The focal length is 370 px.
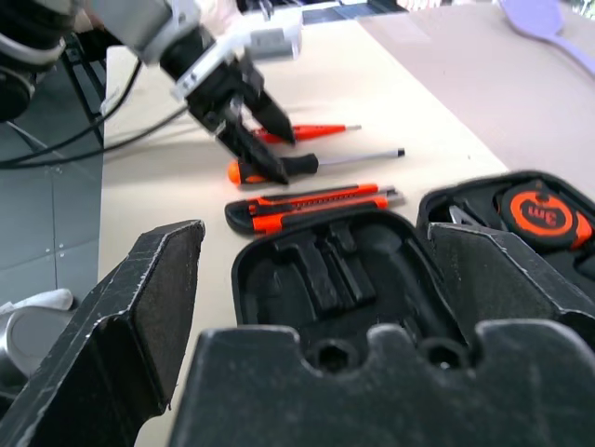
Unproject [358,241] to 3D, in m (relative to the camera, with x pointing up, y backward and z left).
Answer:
(-0.016, -0.285, -0.050)

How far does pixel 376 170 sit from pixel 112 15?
0.250 m

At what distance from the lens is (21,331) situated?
364 mm

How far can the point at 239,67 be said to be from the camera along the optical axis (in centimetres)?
29.6

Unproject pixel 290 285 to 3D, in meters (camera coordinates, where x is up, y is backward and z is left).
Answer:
(-0.047, -0.270, 0.003)

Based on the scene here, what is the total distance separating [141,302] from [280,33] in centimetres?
26.1

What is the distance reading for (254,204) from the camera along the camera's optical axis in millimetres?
315

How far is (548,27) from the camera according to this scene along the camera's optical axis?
53.9cm

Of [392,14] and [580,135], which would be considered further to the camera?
[392,14]

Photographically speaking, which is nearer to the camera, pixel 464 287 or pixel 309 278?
pixel 464 287

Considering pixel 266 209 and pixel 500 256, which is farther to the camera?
pixel 266 209

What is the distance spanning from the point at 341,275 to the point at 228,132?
0.496ft

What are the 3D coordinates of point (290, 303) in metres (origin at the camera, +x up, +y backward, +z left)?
(-0.058, -0.261, 0.003)

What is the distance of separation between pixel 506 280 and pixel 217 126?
27.8cm

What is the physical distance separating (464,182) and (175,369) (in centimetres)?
29.9

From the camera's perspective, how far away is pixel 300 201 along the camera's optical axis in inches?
12.56

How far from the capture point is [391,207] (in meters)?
0.320

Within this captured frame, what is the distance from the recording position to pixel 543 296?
0.199 feet

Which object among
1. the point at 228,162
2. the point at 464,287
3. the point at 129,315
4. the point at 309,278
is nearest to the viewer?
the point at 129,315

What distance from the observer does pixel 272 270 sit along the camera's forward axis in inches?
10.85

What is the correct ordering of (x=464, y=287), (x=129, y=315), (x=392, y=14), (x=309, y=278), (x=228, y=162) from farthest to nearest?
(x=392, y=14) → (x=228, y=162) → (x=309, y=278) → (x=464, y=287) → (x=129, y=315)

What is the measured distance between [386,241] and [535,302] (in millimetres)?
220

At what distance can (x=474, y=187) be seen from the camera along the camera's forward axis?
311mm
